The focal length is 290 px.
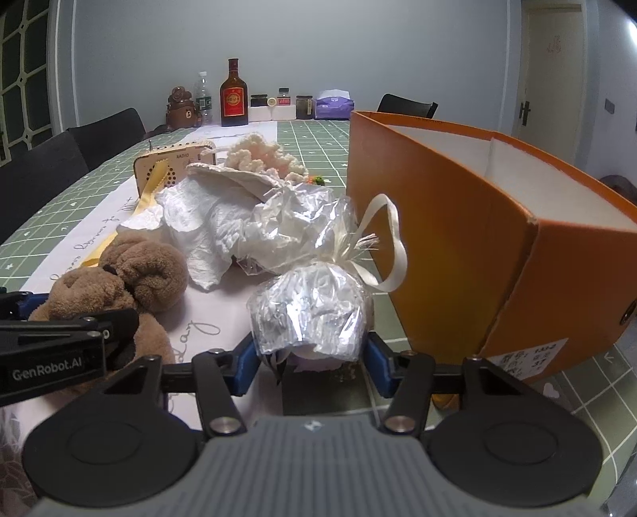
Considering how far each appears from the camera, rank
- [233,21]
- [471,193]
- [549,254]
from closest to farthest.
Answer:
[549,254] < [471,193] < [233,21]

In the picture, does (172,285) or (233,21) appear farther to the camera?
(233,21)

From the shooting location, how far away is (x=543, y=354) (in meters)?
0.126

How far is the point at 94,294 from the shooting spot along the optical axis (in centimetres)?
13.6

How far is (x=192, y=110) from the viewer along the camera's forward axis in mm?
962

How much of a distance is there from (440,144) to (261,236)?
303 millimetres

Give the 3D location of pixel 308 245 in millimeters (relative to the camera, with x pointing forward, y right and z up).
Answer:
(151, -2, 12)

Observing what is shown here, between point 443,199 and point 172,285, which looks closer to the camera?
point 443,199

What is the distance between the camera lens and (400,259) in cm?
15.0

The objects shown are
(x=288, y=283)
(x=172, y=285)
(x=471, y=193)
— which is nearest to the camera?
(x=471, y=193)

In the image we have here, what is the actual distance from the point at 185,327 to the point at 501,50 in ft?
5.489

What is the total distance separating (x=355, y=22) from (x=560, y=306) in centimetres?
127.0

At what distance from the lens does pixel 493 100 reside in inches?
43.40

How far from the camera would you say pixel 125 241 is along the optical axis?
182 mm

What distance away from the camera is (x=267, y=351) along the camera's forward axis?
116 mm

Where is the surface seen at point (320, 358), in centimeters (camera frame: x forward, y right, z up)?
(11.8, 0.3, -3.7)

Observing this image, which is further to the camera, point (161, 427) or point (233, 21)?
point (233, 21)

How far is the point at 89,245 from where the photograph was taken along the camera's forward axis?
0.276m

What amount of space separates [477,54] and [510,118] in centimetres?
39.0

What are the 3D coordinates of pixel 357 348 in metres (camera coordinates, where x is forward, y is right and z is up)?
(0.119, 0.018, -0.033)

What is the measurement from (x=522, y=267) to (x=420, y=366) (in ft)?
0.164

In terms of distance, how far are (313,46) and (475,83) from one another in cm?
77.4

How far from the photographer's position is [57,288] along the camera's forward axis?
5.04 inches
